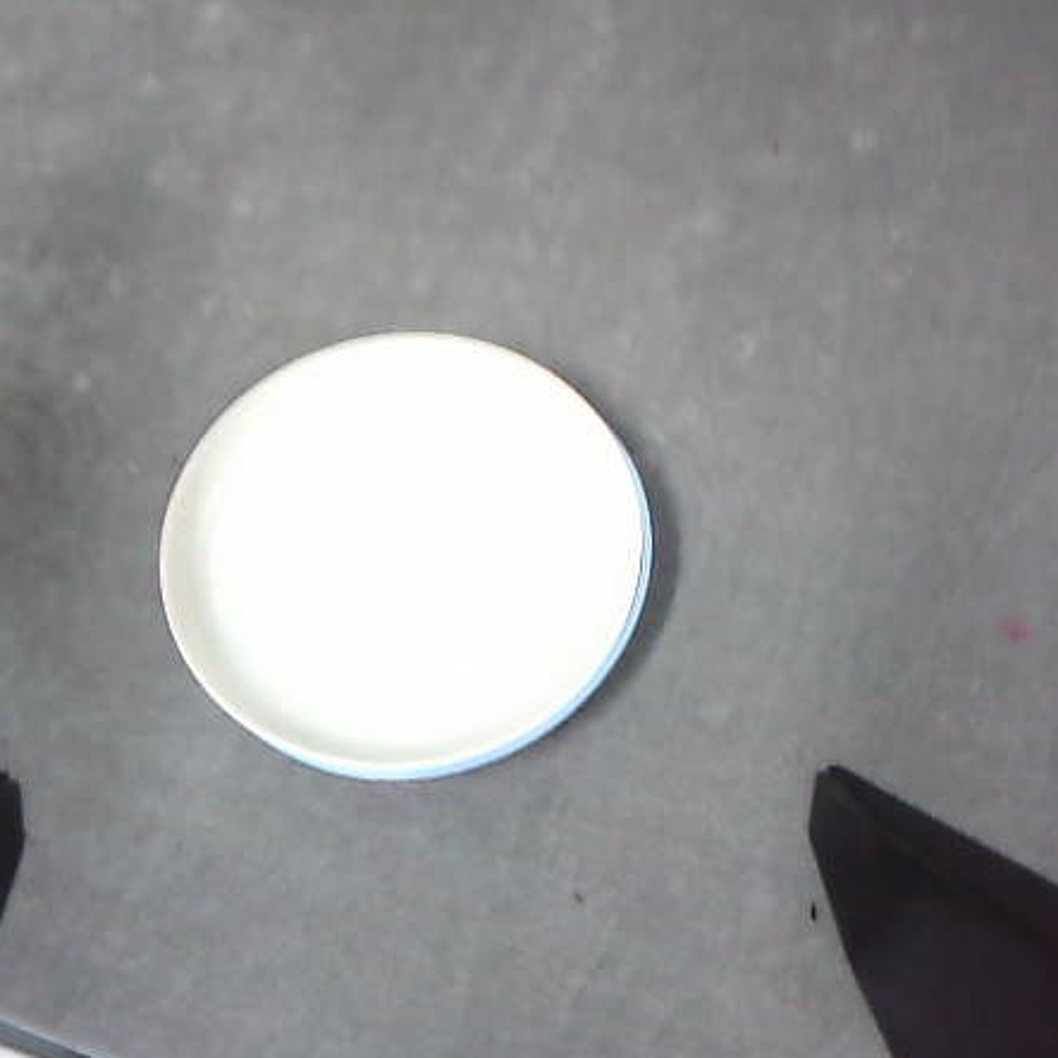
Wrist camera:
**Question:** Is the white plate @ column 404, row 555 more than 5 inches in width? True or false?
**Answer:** True.

